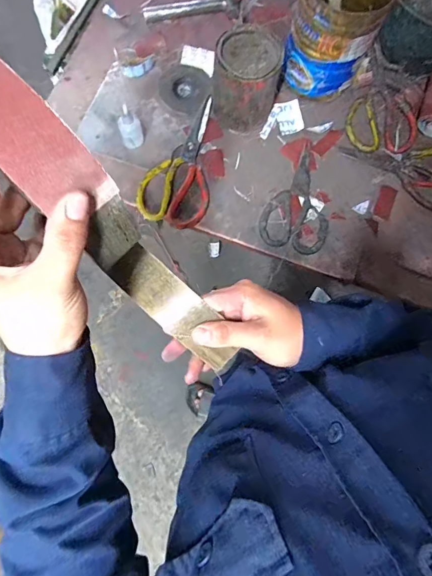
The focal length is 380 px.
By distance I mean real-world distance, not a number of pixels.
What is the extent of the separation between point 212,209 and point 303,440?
0.383 metres

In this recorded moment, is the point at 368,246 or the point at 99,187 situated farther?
the point at 368,246

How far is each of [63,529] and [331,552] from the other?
183mm

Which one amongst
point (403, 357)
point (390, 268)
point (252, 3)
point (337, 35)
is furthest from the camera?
point (252, 3)

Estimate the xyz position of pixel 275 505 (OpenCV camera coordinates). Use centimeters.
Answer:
(3.9, 14.3, 26.6)

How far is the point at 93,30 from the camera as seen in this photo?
0.661 metres

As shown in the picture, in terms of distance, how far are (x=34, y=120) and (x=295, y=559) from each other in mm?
283

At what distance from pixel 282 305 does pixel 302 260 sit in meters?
0.242

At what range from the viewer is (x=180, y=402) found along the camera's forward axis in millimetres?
1475

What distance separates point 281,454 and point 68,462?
15.5 centimetres

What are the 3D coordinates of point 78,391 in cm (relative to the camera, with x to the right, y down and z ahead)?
(-9.5, 7.0, 26.5)

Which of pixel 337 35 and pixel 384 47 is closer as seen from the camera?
pixel 337 35

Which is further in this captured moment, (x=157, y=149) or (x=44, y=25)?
(x=44, y=25)

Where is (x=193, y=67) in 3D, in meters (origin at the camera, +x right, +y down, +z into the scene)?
(-0.039, -0.375, 0.625)

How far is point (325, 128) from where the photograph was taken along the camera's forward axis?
618 millimetres

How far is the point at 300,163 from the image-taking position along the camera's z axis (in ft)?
1.976

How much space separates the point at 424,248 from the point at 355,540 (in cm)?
49.5

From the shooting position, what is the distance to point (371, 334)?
34.6 centimetres

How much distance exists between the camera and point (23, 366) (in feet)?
0.792

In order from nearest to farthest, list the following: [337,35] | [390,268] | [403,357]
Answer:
[403,357] → [337,35] → [390,268]

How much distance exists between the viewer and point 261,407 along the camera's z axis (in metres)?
0.383

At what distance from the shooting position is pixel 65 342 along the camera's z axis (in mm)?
244

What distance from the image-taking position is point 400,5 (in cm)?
54.1
